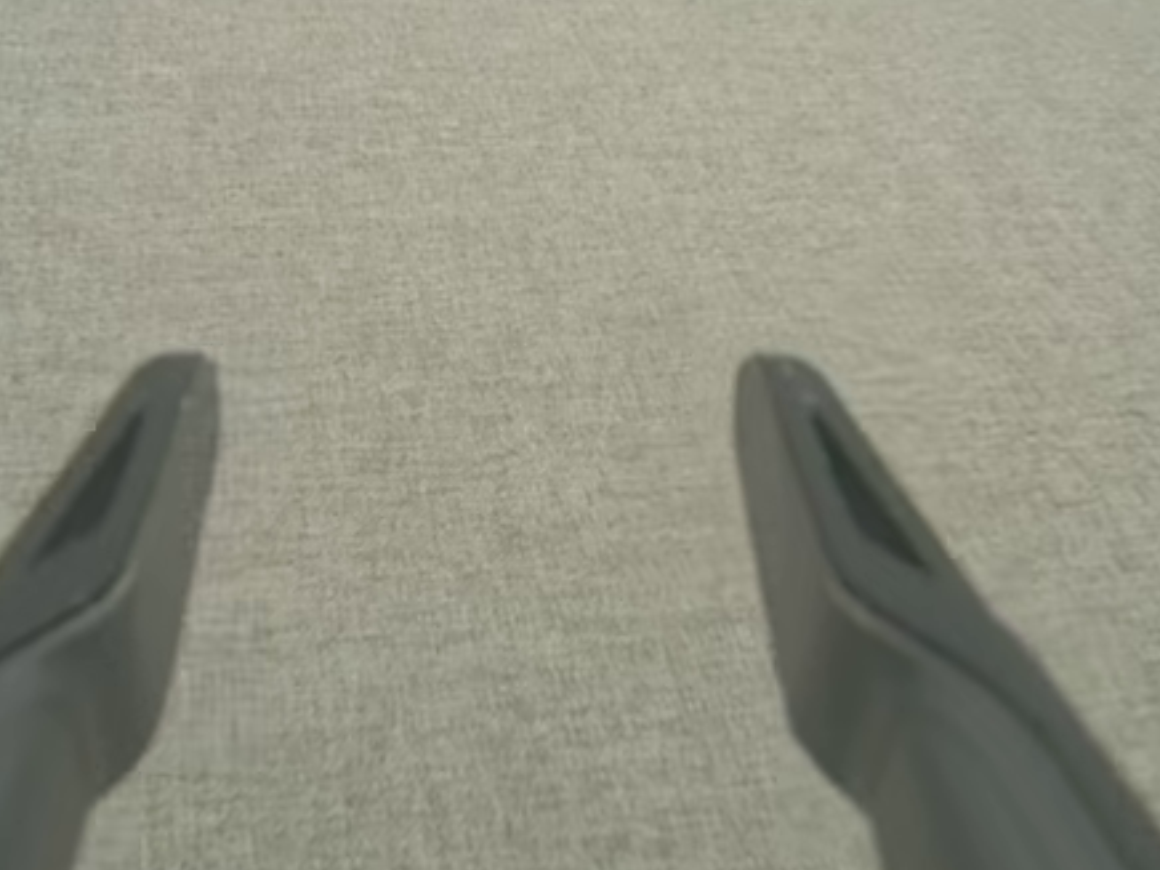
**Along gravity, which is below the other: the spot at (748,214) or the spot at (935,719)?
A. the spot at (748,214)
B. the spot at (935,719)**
A. the spot at (748,214)

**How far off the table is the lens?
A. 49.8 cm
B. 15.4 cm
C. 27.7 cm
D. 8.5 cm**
B. 15.4 cm

